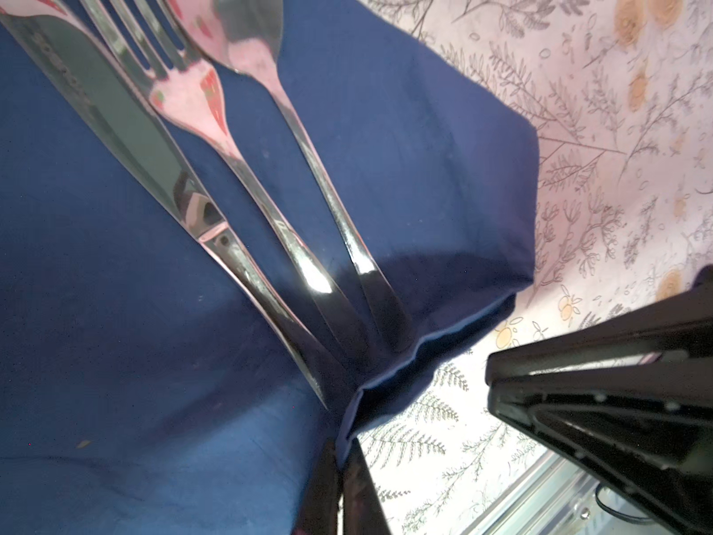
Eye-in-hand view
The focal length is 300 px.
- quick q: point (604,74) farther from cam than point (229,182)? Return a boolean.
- True
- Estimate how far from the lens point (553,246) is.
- 187 mm.
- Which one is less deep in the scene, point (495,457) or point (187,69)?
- Point (187,69).
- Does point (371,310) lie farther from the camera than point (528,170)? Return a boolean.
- False
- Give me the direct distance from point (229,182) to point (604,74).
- 215 mm.
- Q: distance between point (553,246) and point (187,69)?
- 201 mm.
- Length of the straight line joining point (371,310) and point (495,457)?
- 144 mm.
